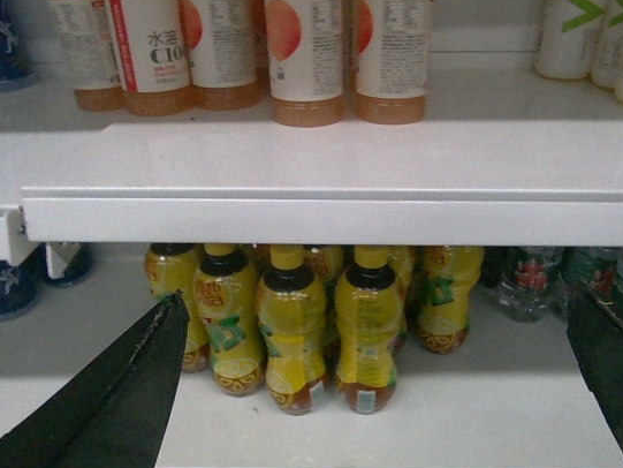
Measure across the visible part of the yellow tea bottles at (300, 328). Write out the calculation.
Actual span ≈ 6.1 cm
Edge pixels: (260, 330), (324, 328)
Span in the image = √((324 − 260)² + (330 − 328)²) = 64 px
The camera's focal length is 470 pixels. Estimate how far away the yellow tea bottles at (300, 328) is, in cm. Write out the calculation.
Depth = focal length × actual span ÷ span in the image = 470 × 6.1 ÷ 64 = 44.8 cm
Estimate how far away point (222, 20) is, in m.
0.398
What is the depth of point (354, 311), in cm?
41.6
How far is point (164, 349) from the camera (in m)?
0.086
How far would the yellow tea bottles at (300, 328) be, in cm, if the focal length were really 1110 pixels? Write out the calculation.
Depth = focal length × actual span ÷ span in the image = 1110 × 6.1 ÷ 64 = 105.8 cm
